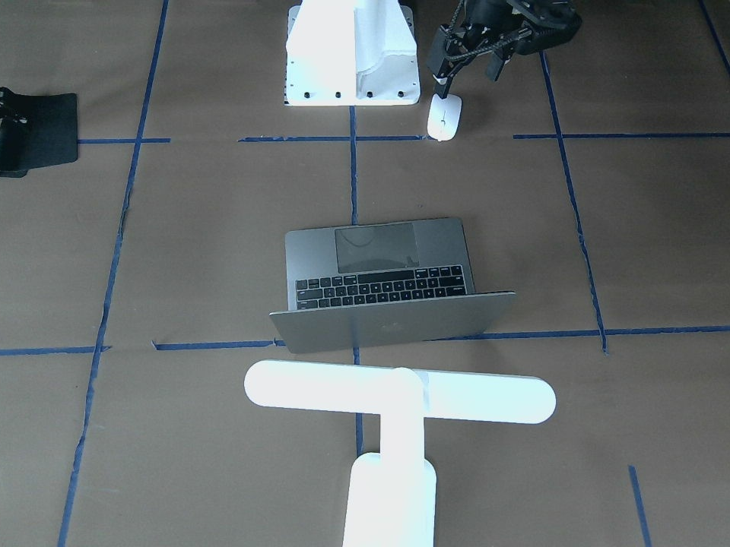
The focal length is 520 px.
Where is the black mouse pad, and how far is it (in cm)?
(36, 131), 97.0 cm
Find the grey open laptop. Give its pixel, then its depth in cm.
(329, 296), 85.2 cm
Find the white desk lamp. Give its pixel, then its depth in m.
(391, 499), 0.423 m
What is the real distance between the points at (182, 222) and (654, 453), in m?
0.85
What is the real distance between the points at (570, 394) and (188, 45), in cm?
98.7
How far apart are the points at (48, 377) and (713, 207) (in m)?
1.16
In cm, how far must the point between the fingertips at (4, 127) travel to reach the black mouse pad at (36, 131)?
5.0
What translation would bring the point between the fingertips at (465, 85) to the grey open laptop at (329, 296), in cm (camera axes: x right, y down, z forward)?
-20.4, 29.8, 12.2
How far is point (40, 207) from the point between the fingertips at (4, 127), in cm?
18.0
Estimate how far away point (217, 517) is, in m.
0.72
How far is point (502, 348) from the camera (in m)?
0.84
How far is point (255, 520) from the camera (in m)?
0.73
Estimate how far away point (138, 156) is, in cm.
96.2
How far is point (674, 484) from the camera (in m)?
0.77
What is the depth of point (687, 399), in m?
0.82
